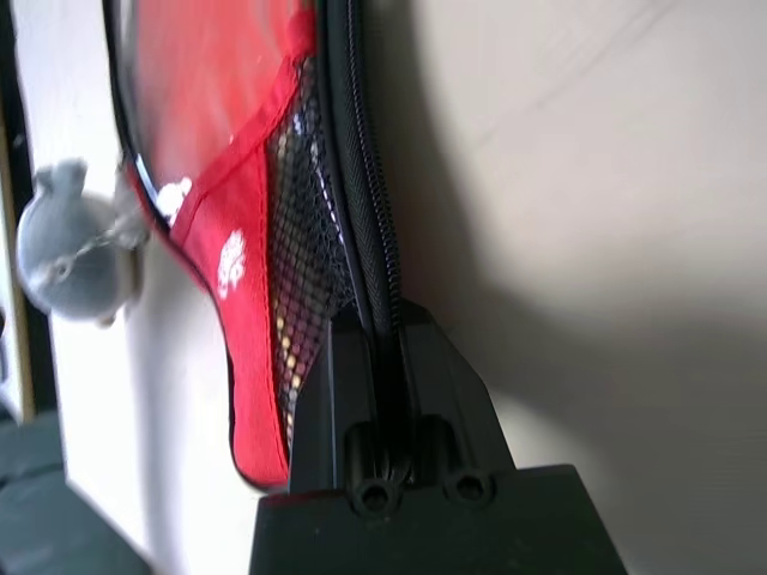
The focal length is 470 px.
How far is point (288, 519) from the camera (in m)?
0.064
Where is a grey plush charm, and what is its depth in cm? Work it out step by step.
Position in the image: (76, 242)
Endpoints: (63, 317), (90, 195)
Size in pixels = √((90 − 63)² + (317 − 195)²) = 125 px
Actual size ≈ 8.1 cm
Depth = focal length × actual size / size in pixels = 470 × 8.1 / 125 = 30.5 cm
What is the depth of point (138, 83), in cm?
27.9
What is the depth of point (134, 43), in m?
0.276
